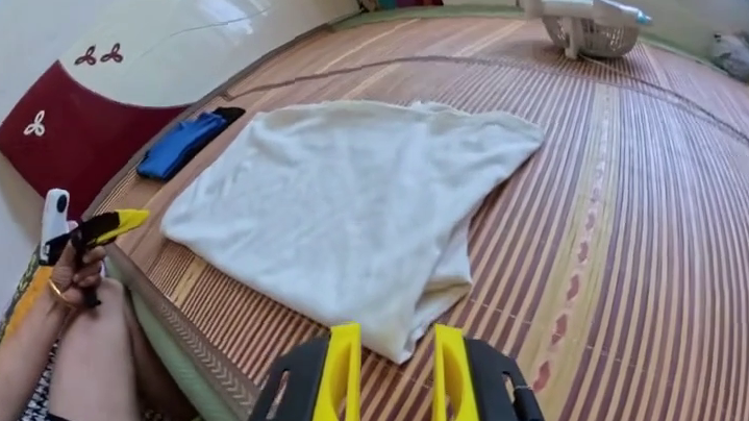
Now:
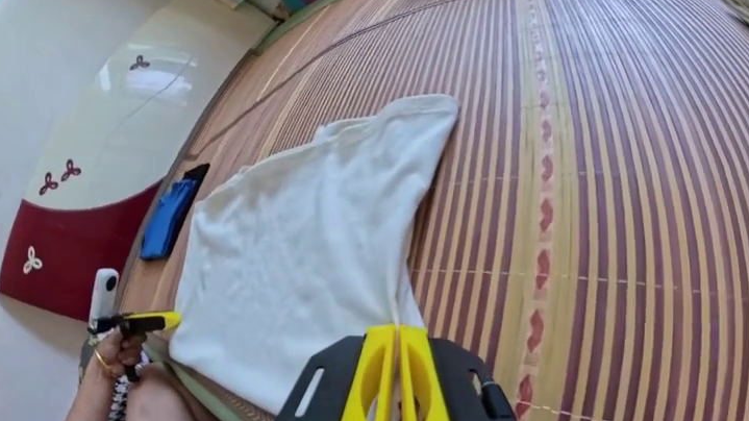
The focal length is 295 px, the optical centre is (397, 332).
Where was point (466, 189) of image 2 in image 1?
[510, 240]
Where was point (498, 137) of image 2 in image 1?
[549, 208]
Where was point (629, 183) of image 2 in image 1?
[642, 287]
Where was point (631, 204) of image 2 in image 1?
[639, 303]
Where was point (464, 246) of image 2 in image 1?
[497, 287]
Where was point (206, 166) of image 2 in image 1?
[241, 111]
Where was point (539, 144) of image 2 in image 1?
[581, 229]
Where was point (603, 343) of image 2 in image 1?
[594, 402]
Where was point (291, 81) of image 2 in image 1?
[360, 71]
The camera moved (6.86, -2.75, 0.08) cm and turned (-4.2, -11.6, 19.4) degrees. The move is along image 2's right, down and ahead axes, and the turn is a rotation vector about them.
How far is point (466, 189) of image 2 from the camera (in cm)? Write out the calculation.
Match in image 1: (510, 240)
Lens distortion: too large to triangulate
Depth ≈ 25.9 cm
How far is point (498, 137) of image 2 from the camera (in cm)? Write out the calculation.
Match in image 1: (549, 208)
Lens distortion: too large to triangulate
Depth ≈ 25.0 cm
